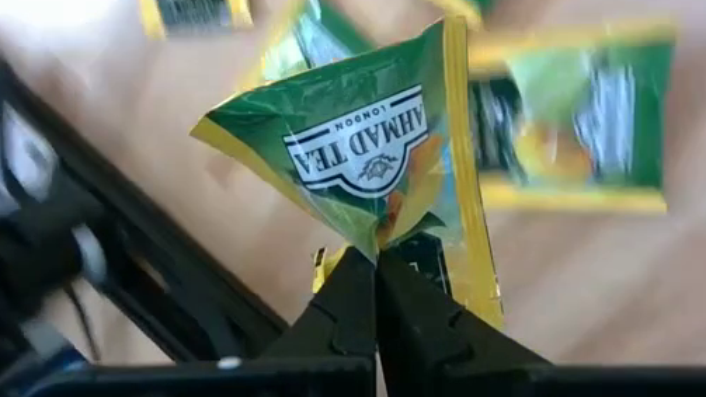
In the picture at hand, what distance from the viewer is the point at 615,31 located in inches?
6.37

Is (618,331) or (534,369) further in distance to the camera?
(618,331)

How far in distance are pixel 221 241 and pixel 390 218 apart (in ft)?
0.64

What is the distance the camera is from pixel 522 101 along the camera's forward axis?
180mm

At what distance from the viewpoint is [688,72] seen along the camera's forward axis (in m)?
0.16

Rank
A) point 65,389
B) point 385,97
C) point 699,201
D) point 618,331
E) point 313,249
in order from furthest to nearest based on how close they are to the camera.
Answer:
point 313,249 → point 618,331 → point 699,201 → point 385,97 → point 65,389

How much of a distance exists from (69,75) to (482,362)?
0.980 ft

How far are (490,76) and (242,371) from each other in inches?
6.67

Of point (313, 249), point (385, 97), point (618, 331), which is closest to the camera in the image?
point (385, 97)

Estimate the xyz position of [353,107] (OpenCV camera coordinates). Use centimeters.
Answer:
(0.0, -1.9, 9.4)

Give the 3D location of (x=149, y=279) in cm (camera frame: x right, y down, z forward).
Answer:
(-13.2, 5.3, 29.1)

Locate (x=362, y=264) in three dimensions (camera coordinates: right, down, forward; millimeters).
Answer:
(2, 14, 96)

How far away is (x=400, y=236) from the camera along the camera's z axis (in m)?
0.10

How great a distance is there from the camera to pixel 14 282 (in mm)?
216

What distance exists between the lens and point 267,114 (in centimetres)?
9.2

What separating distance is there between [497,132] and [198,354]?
23.0 cm

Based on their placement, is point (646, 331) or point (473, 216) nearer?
point (473, 216)

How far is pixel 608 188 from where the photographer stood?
18.0 cm

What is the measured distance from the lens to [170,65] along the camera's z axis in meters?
0.24

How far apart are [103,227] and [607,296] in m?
0.26

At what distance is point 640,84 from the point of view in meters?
0.16

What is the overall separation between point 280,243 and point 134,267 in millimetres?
111

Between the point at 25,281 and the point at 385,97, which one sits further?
the point at 25,281
